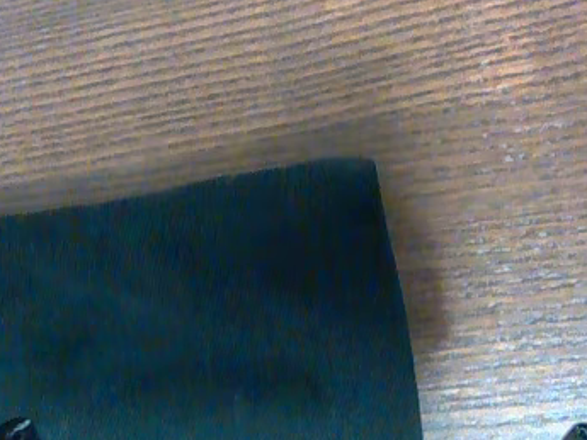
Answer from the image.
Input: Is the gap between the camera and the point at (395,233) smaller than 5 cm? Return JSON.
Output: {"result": false}
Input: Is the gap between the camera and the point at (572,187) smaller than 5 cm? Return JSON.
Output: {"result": false}
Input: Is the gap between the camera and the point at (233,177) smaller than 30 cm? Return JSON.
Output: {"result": true}
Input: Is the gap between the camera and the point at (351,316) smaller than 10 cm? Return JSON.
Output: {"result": false}
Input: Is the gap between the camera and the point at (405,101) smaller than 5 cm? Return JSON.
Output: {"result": false}
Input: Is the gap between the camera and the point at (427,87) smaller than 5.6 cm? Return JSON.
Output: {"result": false}
